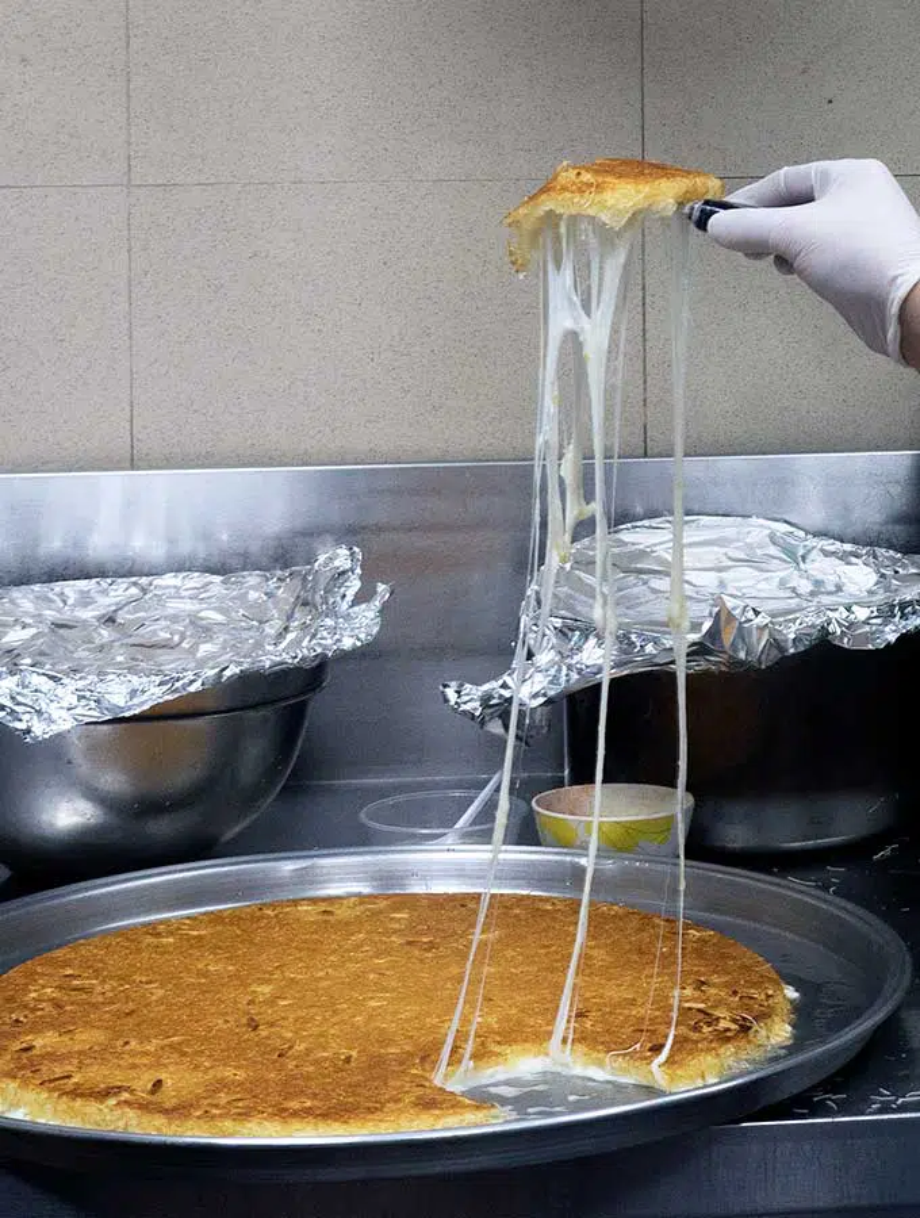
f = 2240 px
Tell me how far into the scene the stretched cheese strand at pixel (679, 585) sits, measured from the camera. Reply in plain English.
Maybe 1.27 meters.
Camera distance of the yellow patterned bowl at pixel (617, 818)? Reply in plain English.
Roughly 1.55 meters from the viewpoint.
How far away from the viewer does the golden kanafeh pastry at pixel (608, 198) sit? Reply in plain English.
Estimated at 1.23 meters.
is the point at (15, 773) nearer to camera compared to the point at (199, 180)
Yes.
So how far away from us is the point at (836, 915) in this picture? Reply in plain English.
1.39 meters, roughly.
